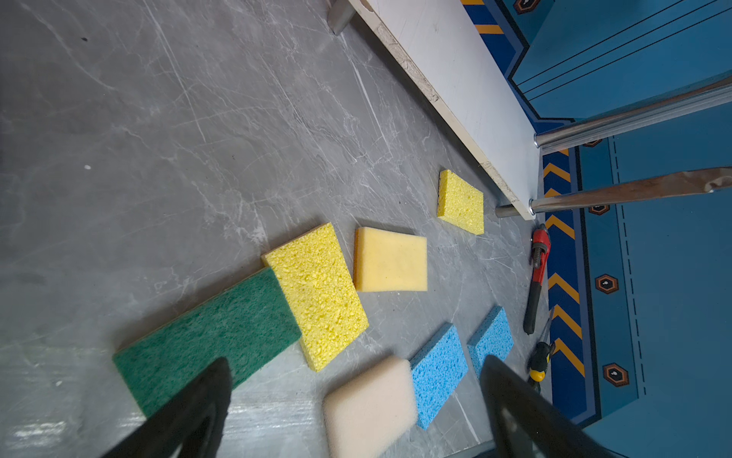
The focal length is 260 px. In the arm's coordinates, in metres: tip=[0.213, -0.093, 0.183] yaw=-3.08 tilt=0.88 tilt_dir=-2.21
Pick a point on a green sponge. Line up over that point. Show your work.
Green sponge: pixel (206, 337)
Going straight down, the gripper lands at: (245, 316)
Offset right in the picture ≈ -0.027 m
Offset up in the picture ≈ -0.012 m
Picture right, in the arm's axes = (cos(yaw), sin(yaw)) = (cos(-3.08), sin(-3.08)) = (-0.998, -0.062)
Picture up, in the arm's axes = (-sin(yaw), cos(yaw)) = (0.062, -0.998)
Move = offset right × picture right + offset up × picture up = -0.027 × (-0.998, -0.062) + (-0.012) × (0.062, -0.998) = (0.026, 0.014) m
New position = tip + move = (0.213, -0.093) + (0.026, 0.014) = (0.239, -0.079) m
Distance to move = √(0.026² + 0.014²) = 0.030 m
Already lined up (within 0.02 m)? 0.030 ≥ 0.02, so no
